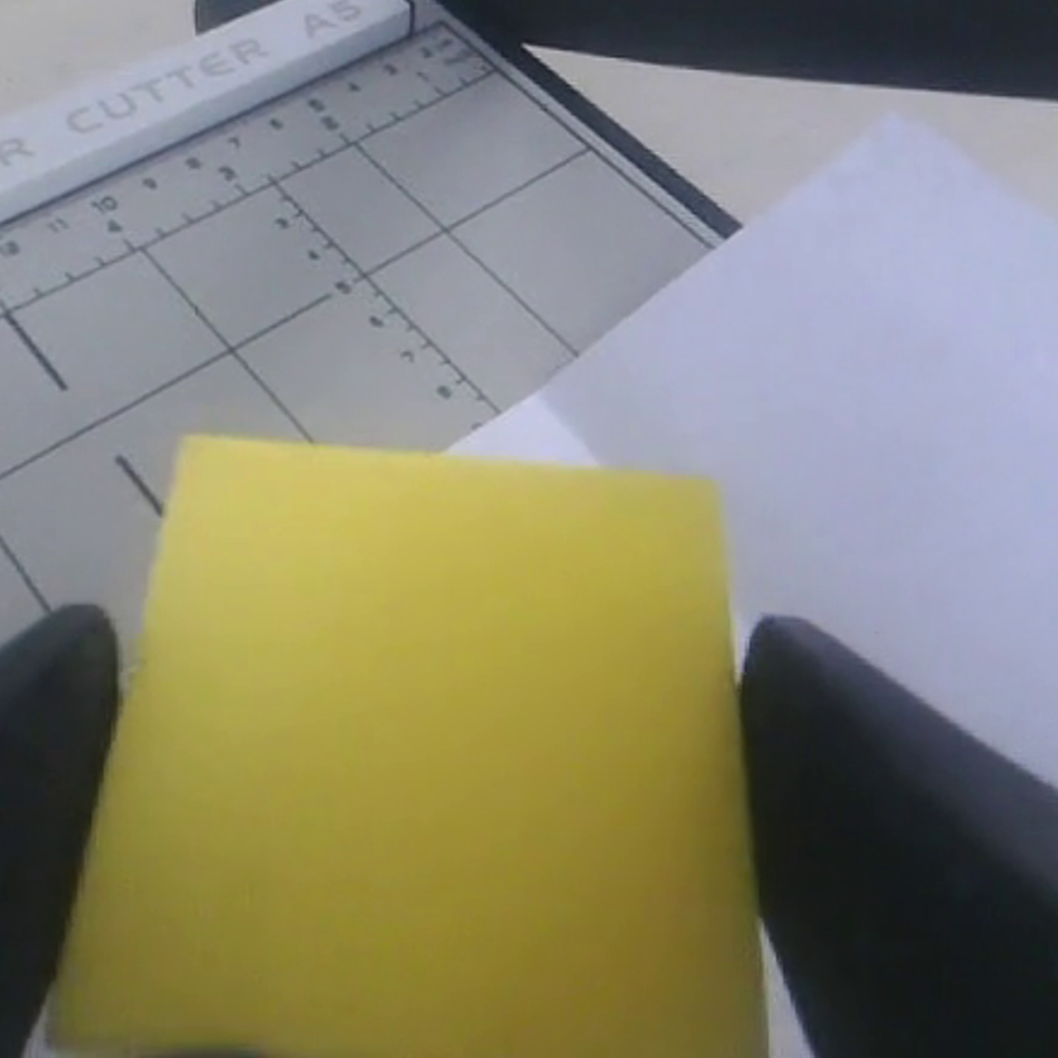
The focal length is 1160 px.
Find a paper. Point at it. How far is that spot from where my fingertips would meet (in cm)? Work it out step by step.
Where the fingertips would meet: at (430, 698), depth ≈ 12.1 cm
Paper: at (420, 815), depth ≈ 10.5 cm
Forward = object depth − fingertip depth = 10.5 − 12.1 = -1.6 cm
Right of the fingertips ≈ -0.1 cm
Down from the fingertips ≈ 0.7 cm
Straight-line distance = √(forward² + right² + down²) = √((-1.6)² + (-0.1)² + 0.7²) = 1.7 cm
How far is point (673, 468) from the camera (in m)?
0.198
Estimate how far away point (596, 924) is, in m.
0.101
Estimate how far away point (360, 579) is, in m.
0.118
